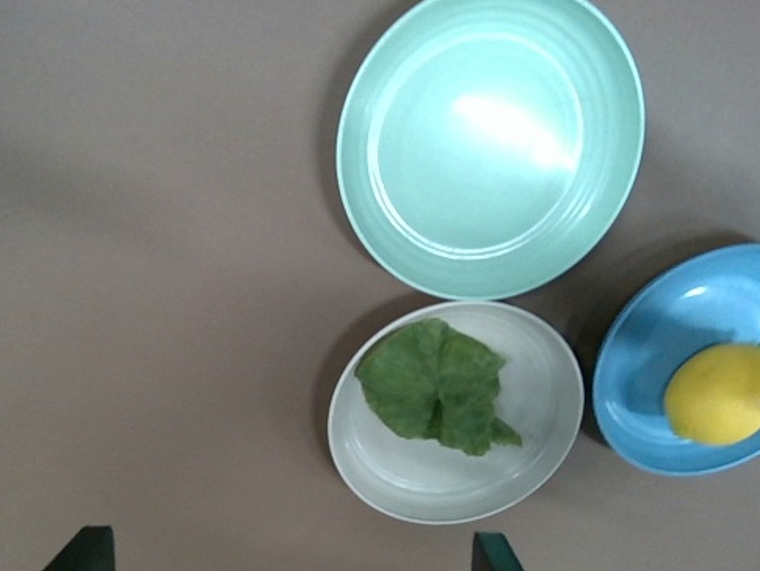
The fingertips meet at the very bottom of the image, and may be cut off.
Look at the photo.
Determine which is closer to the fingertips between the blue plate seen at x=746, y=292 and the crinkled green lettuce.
crinkled green lettuce

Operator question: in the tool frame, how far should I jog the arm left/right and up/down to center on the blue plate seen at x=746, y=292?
32.4 cm to the right / 6.6 cm up

